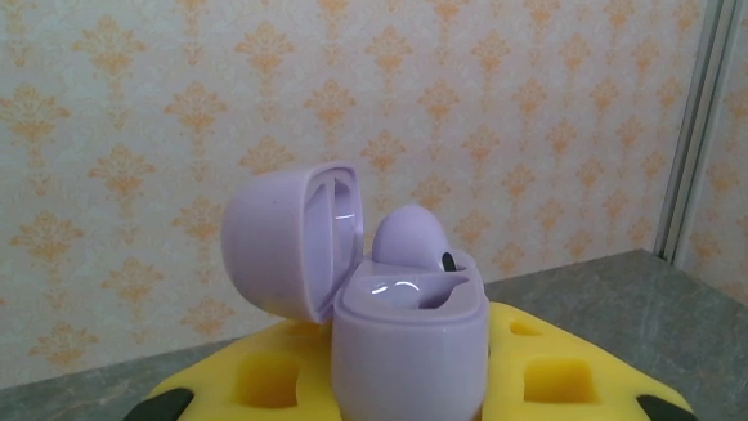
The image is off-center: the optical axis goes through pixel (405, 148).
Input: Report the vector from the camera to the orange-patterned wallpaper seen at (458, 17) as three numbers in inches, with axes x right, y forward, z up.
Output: (2.6, 24.5, 6.3)
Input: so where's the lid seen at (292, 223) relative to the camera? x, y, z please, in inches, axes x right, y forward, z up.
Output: (-0.5, 2.4, -0.4)
